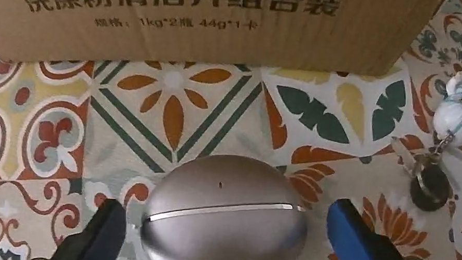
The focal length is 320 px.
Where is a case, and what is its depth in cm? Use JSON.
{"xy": [225, 224], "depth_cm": 10.7}
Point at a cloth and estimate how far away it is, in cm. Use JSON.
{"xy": [178, 89], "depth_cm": 16.0}
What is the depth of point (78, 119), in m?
0.152
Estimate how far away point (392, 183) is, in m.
0.140
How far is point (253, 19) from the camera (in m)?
0.130
